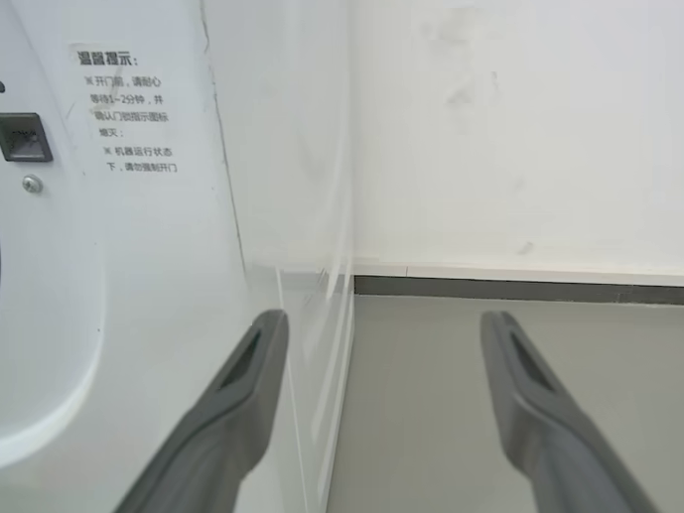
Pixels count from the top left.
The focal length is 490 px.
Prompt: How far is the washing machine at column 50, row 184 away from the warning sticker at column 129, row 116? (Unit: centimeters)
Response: The estimated distance from the warning sticker at column 129, row 116 to the washing machine at column 50, row 184 is 7 cm.

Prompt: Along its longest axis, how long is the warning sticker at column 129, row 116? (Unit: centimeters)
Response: The overall length of the warning sticker at column 129, row 116 works out to 5 cm.

